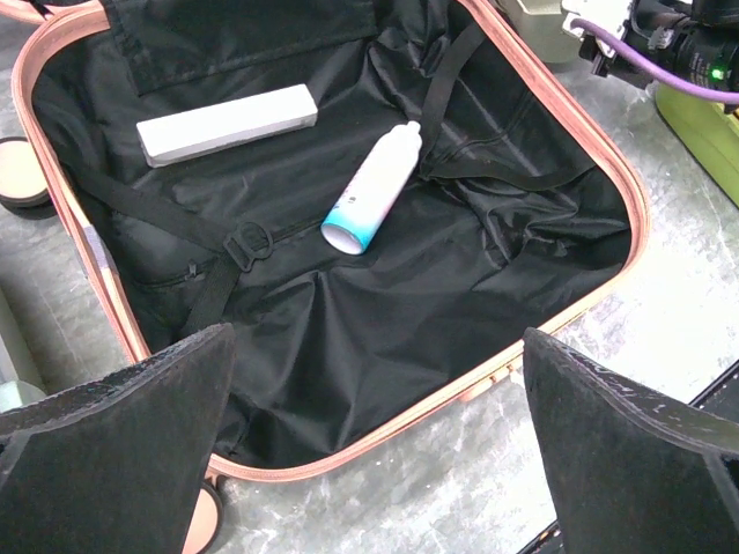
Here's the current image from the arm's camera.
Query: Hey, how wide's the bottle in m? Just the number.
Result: 0.043
